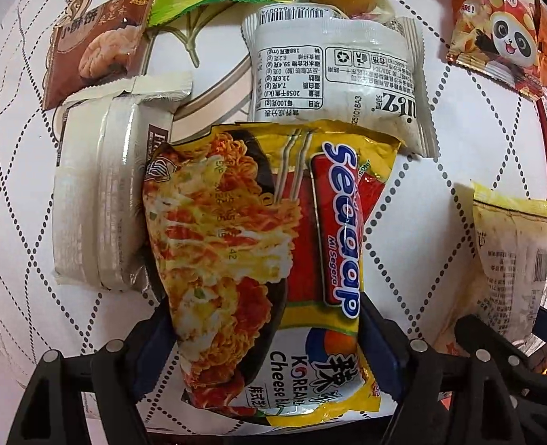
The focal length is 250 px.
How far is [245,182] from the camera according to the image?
3.50 inches

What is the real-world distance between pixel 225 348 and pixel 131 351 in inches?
1.43

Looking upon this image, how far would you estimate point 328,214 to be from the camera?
89mm

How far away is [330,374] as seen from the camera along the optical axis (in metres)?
0.086

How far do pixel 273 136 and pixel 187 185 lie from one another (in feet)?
0.123

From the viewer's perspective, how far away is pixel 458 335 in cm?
11.4

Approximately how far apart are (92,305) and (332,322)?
14.8 cm

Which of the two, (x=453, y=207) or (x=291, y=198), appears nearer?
(x=291, y=198)

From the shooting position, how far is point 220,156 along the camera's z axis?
0.090 meters

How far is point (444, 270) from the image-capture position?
13.3 centimetres

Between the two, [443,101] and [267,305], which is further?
[443,101]

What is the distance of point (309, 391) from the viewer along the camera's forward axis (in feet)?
0.286

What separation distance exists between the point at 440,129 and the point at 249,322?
15.8 cm

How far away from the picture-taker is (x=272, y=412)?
0.302 feet

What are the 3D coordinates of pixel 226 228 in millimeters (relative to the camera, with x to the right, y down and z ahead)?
(-17, 2, 88)

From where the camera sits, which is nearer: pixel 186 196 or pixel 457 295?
pixel 186 196

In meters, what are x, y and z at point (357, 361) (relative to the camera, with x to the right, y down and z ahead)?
(0.035, 0.057, 0.087)

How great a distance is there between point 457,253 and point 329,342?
11.5 cm

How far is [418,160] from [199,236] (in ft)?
0.420

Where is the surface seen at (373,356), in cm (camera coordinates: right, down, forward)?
(3.9, 5.1, 8.0)

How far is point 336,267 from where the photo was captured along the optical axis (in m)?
0.088
